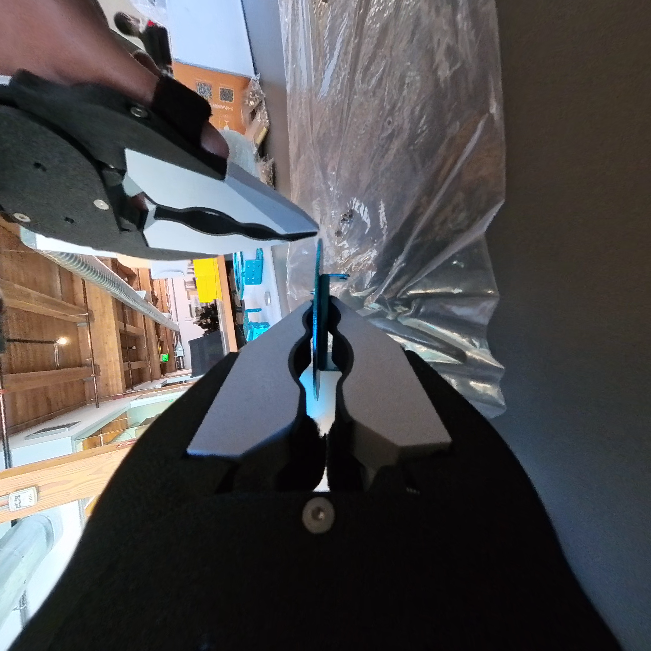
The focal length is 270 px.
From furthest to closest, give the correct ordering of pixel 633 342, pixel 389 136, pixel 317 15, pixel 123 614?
pixel 317 15 > pixel 389 136 > pixel 633 342 > pixel 123 614

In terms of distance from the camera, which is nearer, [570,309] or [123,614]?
[123,614]

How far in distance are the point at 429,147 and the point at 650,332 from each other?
92 millimetres

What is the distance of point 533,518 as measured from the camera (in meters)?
0.053

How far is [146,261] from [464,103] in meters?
1.930

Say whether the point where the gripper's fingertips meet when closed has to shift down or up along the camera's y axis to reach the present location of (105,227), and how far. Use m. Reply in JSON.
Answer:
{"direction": "up", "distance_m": 0.038}

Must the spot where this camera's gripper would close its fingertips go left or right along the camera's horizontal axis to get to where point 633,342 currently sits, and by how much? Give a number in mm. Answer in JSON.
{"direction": "right", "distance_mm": 71}

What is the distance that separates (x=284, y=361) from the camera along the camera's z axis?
0.090 metres

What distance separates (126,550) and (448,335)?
11.0cm

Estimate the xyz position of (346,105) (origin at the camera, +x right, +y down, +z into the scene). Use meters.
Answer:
(0.012, -0.126, 0.156)

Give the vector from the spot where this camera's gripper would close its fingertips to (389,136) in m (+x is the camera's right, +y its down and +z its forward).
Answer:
(0.030, -0.074, -0.024)

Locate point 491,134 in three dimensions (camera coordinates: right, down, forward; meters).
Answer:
(0.052, -0.060, 0.086)

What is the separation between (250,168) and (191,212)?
0.043 metres

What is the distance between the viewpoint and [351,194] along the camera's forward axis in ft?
0.536

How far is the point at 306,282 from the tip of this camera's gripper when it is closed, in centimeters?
9.0

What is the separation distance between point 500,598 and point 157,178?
0.579 feet

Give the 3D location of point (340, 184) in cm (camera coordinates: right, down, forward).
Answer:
(1.0, -8.9, 17.3)

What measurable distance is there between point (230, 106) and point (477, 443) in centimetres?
43.6

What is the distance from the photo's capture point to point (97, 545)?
4.9cm

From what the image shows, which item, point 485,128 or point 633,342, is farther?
point 485,128

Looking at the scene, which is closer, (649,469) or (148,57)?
(649,469)

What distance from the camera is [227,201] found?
14.4 centimetres

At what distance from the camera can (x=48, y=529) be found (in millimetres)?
2755

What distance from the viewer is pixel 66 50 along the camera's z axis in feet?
0.366

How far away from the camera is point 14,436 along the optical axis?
11.774 ft

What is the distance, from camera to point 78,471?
6.507ft

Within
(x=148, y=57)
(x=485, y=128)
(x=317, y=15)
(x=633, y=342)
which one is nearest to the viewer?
(x=633, y=342)
